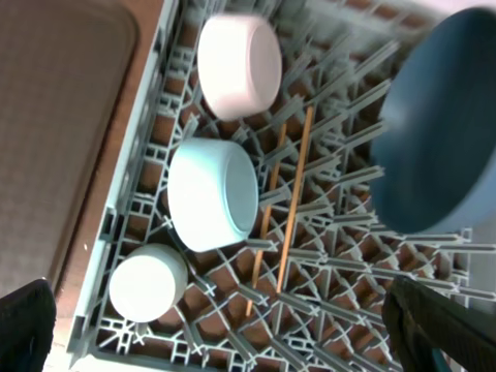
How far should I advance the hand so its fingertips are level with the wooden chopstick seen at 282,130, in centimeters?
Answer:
34.9 centimeters
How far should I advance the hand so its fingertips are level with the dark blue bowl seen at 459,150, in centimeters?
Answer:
23.0 centimeters
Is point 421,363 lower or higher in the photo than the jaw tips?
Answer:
lower
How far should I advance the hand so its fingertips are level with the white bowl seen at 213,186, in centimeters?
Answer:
19.9 centimeters
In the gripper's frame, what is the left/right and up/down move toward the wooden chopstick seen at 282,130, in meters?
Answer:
right: 0.085 meters, down: 0.045 meters
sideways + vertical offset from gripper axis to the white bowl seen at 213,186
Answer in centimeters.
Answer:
left: 0.2 centimeters, down: 5.4 centimeters
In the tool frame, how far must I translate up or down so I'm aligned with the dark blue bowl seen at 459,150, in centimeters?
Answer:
down: 3.0 centimeters
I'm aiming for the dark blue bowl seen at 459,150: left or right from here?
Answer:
right
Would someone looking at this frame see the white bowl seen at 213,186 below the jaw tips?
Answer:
no
